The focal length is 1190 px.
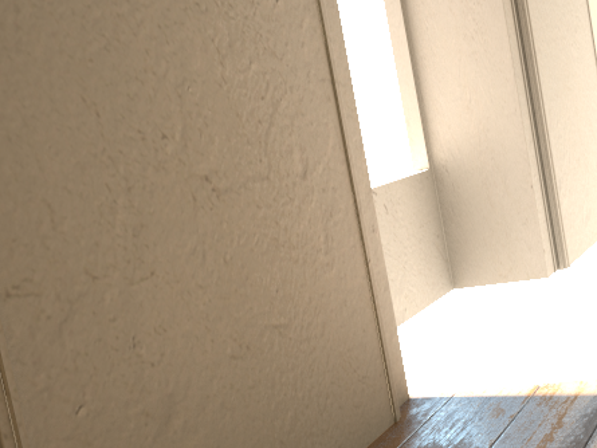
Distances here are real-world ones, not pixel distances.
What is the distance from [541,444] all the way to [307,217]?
160 cm

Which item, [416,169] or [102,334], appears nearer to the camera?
[102,334]

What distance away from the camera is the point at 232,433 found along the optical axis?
16.4 feet

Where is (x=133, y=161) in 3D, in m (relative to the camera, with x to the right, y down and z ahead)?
(-0.62, -0.23, 4.62)

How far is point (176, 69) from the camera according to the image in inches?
197

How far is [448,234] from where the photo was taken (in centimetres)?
1088

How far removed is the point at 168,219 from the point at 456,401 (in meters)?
2.66

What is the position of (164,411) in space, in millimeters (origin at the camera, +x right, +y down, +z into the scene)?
(-504, 710, 4559)

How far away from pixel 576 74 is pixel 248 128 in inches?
302

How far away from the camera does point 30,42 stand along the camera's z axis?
13.7 feet

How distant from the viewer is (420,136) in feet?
35.3

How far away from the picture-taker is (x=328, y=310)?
601 centimetres

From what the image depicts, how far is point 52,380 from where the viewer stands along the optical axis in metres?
4.00

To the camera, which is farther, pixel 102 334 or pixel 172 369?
pixel 172 369

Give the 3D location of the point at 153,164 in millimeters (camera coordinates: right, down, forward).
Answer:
(-559, -231, 4743)

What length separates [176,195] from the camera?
486 centimetres

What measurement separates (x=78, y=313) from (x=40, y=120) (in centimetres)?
67

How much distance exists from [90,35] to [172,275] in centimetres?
96

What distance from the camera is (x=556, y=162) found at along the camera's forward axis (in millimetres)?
11029

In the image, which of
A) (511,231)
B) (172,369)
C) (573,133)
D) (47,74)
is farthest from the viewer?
(573,133)

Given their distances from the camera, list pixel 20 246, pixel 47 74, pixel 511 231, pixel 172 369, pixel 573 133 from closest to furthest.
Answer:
pixel 20 246, pixel 47 74, pixel 172 369, pixel 511 231, pixel 573 133

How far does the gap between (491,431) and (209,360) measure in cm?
183
